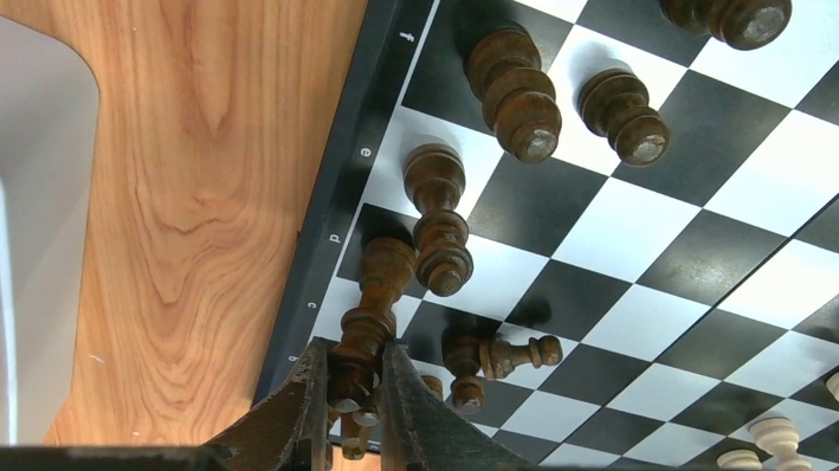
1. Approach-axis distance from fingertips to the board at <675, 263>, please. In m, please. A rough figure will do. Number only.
0.03
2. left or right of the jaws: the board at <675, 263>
right
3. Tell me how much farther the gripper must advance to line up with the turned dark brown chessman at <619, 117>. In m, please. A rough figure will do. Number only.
0.02
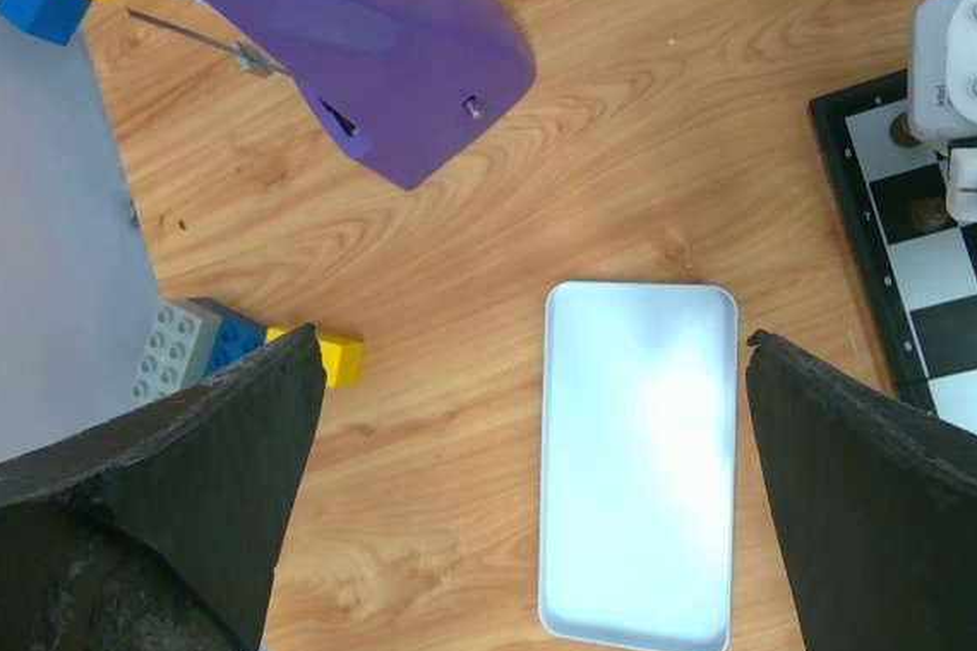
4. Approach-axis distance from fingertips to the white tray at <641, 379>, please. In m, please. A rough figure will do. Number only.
0.12
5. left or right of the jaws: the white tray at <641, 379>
right
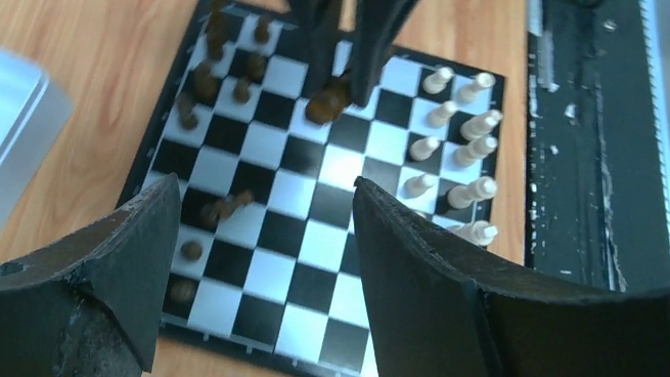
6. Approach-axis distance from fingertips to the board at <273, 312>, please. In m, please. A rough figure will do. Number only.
0.02
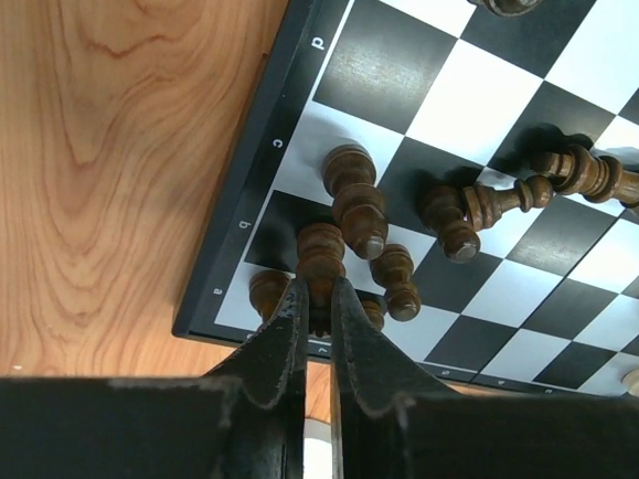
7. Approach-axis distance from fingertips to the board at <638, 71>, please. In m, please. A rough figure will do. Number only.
0.05
